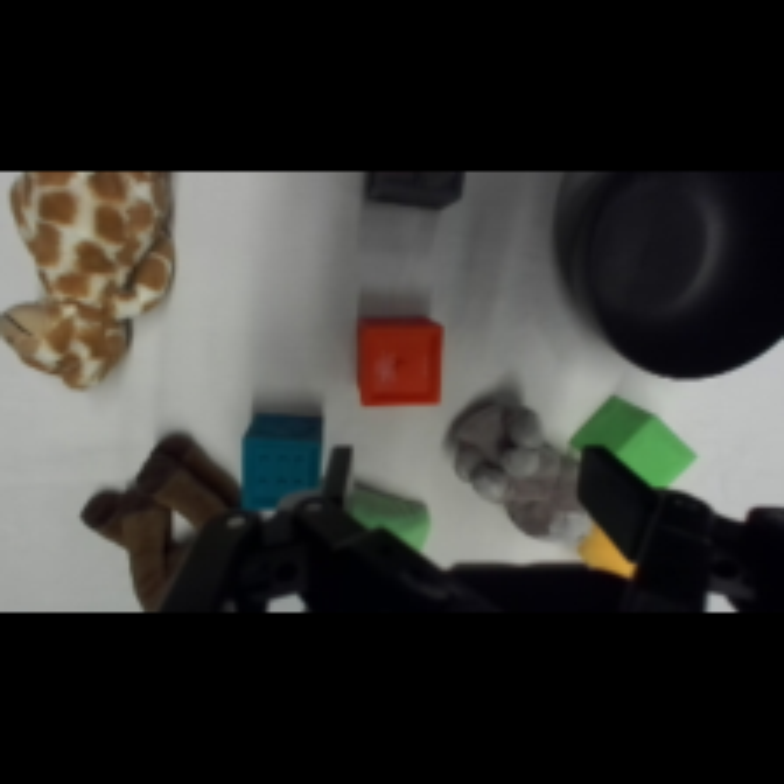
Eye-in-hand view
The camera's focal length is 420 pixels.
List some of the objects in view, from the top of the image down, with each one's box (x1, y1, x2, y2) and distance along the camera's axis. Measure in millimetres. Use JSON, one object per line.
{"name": "giraffe plush toy", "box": [0, 172, 175, 388], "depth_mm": 244}
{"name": "black bowl", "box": [560, 172, 784, 378], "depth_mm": 340}
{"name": "red block", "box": [357, 318, 444, 406], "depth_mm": 287}
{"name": "green block", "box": [570, 396, 696, 490], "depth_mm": 329}
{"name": "gray plush toy", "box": [452, 402, 592, 546], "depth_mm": 315}
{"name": "blue block", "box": [242, 416, 322, 511], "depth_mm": 299}
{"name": "brown plush toy", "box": [80, 438, 242, 612], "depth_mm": 297}
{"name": "green block", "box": [346, 486, 430, 553], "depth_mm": 348}
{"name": "yellow block", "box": [581, 525, 637, 578], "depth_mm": 354}

